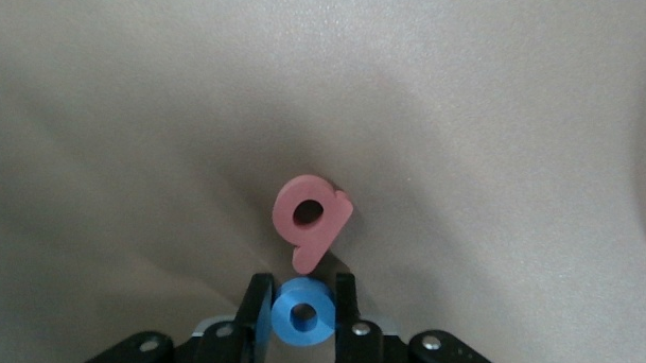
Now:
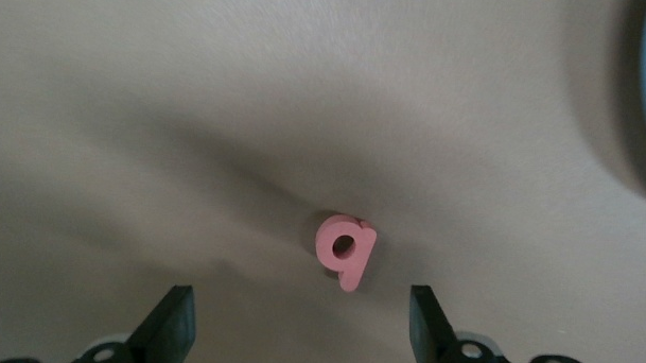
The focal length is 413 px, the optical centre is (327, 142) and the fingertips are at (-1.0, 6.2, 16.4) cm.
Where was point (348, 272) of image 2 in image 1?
[306, 248]
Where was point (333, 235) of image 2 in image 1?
[299, 197]
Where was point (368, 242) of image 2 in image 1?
[340, 216]
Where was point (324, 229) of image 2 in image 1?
[289, 187]
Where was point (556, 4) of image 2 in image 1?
out of view
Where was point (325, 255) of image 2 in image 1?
[282, 219]
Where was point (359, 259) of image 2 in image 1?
[323, 235]
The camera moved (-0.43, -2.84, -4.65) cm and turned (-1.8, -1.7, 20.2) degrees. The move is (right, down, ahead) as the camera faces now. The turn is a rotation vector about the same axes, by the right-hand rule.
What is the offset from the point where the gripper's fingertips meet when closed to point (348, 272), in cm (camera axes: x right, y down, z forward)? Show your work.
Same point in image 1: (306, 248)
Lens distortion: small
Without the rotation = (306, 248) rotated by (1.8, 1.7, -20.2) degrees = (353, 233)
Disparity in y = 233 - 272 = -39 px
Pixels from centre = 233 - 142 = 91 px
Depth = (focal length * move down - pixels from centre * move ahead) / disparity = (413 * (-2.84) - 91 * (-4.65)) / (-39) = (-1172.92 - (-423.15)) / (-39) = -749.77 / (-39) = 19.2 cm
Right of the camera = (x - centre x) * depth / focal length = (348 - 327) * 19.2 / 413 = 1.0 cm
Down from the camera = (y - centre y) * depth / focal length = (272 - 142) * 19.2 / 413 = 6.0 cm
From the fingertips = (right, down, depth) - fingertips = (1.0, 6.0, 19.2) - (-1.0, 6.2, 16.4) = (2.0, -0.2, 2.8) cm
Would the fingertips close on that exact spot? no
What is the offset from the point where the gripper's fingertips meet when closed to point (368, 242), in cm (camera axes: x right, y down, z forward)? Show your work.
Same point in image 1: (340, 216)
Lens distortion: small
Without the rotation = (340, 216) rotated by (1.8, 1.7, -20.2) degrees = (374, 192)
Disparity in y = 192 - 242 = -50 px
Pixels from centre = 192 - 142 = 50 px
Depth = (focal length * move down - pixels from centre * move ahead) / disparity = (413 * (-2.84) - 50 * (-4.65)) / (-50) = (-1172.92 - (-232.5)) / (-50) = -940.42 / (-50) = 18.8 cm
Right of the camera = (x - centre x) * depth / focal length = (368 - 327) * 18.8 / 413 = 1.9 cm
Down from the camera = (y - centre y) * depth / focal length = (242 - 142) * 18.8 / 413 = 4.6 cm
From the fingertips = (right, down, depth) - fingertips = (1.9, 4.6, 18.8) - (-1.0, 6.2, 16.4) = (2.9, -1.6, 2.4) cm
Would the fingertips close on that exact spot? no
